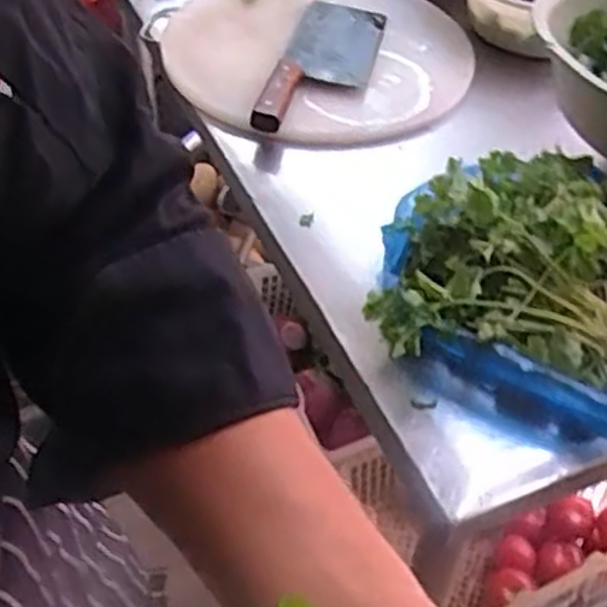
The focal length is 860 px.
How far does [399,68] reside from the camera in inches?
39.38

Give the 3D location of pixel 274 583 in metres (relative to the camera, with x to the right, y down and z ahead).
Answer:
(-0.011, 0.108, 0.340)

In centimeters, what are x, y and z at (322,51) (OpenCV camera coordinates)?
(2.2, -29.4, 99.1)

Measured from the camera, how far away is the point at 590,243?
2.197ft

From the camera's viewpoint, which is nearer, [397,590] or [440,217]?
[397,590]

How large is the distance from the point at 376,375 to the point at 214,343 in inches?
14.24

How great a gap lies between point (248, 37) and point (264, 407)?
0.747 meters

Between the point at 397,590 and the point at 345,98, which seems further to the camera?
the point at 345,98

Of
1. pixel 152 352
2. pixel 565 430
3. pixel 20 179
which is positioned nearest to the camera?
pixel 20 179

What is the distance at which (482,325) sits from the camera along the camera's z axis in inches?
26.05

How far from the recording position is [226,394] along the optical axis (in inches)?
14.18

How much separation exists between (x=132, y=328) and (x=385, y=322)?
34.7 centimetres

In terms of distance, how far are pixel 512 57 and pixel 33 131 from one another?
84.8cm

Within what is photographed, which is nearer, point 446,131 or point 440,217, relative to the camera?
point 440,217

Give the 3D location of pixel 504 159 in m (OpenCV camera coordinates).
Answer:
(0.171, -0.122, 0.723)

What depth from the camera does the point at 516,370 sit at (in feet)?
2.125

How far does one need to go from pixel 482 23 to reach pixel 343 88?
0.224m

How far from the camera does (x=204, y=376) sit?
359 mm

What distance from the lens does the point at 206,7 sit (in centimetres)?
108.7

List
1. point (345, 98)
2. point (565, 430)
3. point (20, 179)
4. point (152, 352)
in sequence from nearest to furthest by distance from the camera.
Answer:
point (20, 179) → point (152, 352) → point (565, 430) → point (345, 98)

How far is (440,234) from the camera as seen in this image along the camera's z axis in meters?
0.704

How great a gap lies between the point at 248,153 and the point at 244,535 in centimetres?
62.3

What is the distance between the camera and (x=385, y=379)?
70.6 cm
